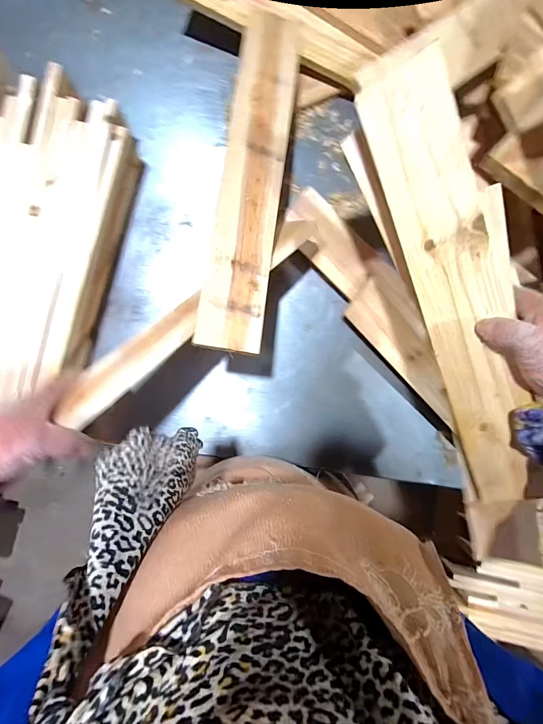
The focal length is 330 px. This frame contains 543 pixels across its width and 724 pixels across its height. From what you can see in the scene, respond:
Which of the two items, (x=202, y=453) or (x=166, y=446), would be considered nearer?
(x=166, y=446)

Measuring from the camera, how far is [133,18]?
0.52m

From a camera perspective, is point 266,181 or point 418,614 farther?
point 266,181

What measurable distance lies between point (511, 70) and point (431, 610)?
1.896ft

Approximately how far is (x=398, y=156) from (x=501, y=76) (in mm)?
218

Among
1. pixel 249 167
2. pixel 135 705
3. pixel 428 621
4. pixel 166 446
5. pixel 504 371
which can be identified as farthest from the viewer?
pixel 249 167

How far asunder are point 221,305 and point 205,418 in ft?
0.82

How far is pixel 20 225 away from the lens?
0.46m

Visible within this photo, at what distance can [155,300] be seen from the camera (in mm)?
572

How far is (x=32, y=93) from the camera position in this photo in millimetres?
439

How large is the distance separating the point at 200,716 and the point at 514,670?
0.595ft

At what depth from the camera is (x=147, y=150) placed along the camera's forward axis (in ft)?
1.73

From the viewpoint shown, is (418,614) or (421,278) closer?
(418,614)

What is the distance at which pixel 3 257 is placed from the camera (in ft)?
1.52

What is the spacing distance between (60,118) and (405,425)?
0.70m

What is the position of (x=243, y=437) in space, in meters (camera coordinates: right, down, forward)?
(-0.051, 0.136, 0.585)

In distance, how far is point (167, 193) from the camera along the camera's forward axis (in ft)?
1.80

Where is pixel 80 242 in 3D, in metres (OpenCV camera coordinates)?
(-0.269, -0.168, 0.468)

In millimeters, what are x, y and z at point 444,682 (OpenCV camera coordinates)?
(87, 161, 163)

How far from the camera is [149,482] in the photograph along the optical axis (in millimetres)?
255

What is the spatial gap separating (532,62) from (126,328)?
64.2cm

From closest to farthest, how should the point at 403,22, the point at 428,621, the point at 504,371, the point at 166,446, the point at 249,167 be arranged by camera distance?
the point at 428,621, the point at 166,446, the point at 504,371, the point at 249,167, the point at 403,22

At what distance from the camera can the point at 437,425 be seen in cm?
58.1
